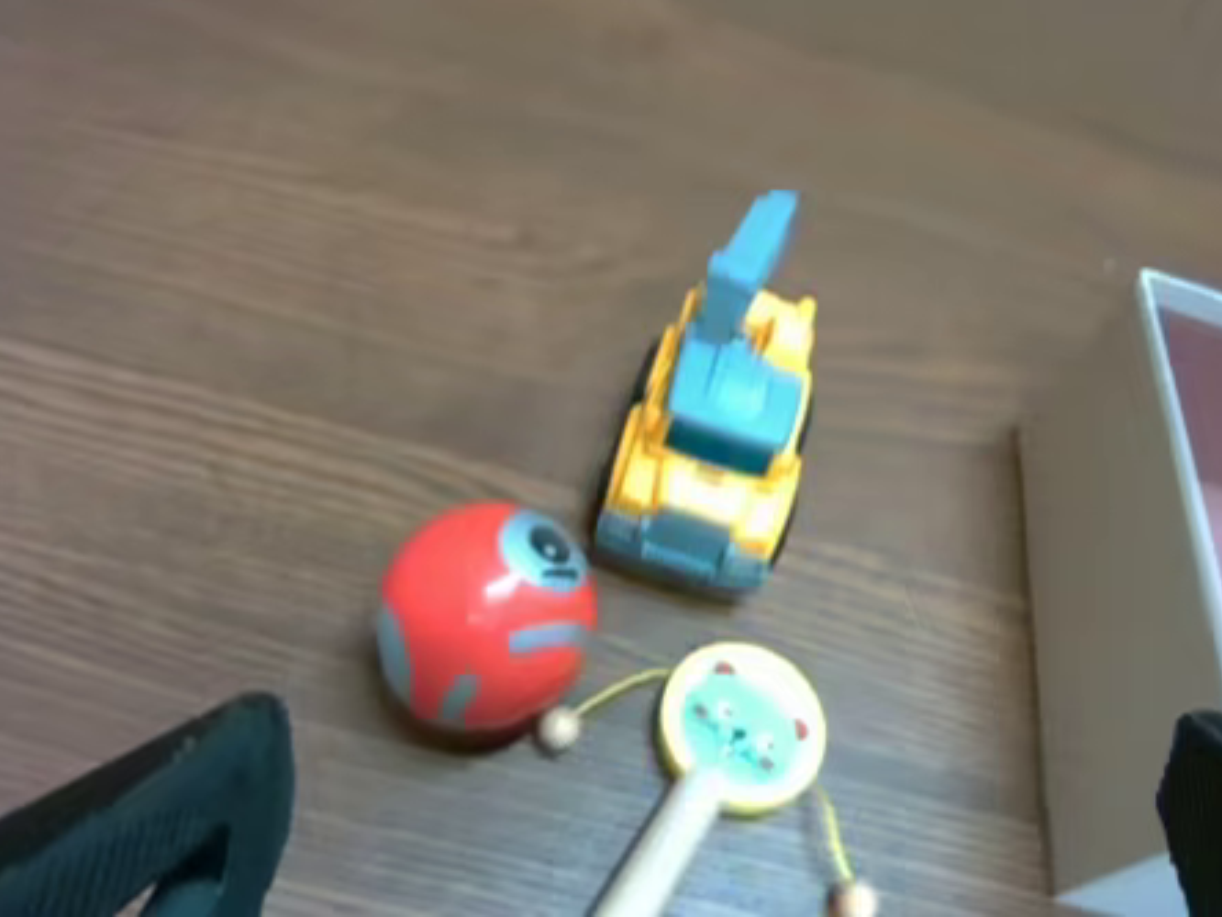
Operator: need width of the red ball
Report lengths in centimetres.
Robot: approx. 5.4 cm
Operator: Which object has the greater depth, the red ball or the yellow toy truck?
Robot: the yellow toy truck
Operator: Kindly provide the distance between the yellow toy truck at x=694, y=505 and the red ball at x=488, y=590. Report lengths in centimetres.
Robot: approx. 7.1 cm
